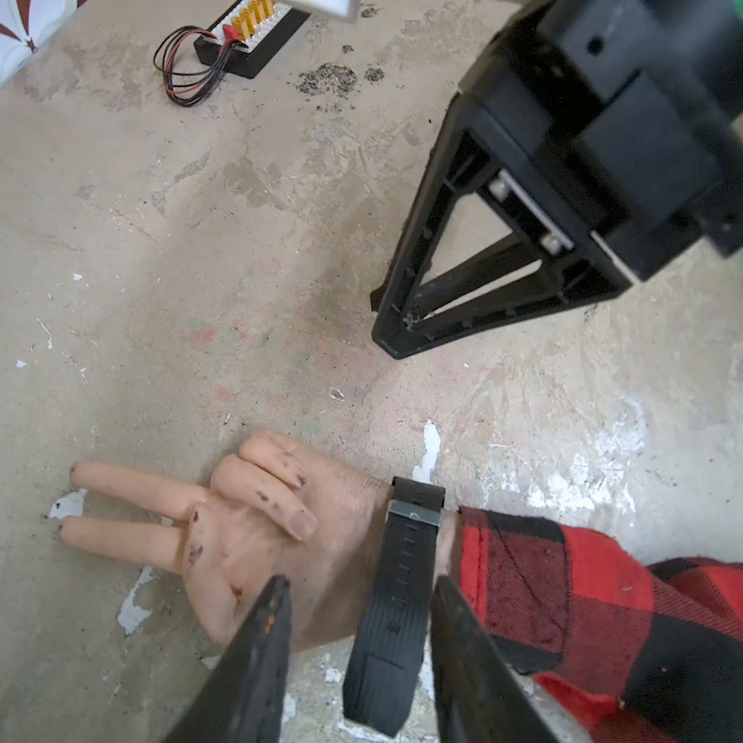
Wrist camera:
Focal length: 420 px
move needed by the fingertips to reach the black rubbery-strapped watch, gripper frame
0.9 centimeters right; 4.7 centimeters down; 2.2 centimeters forward
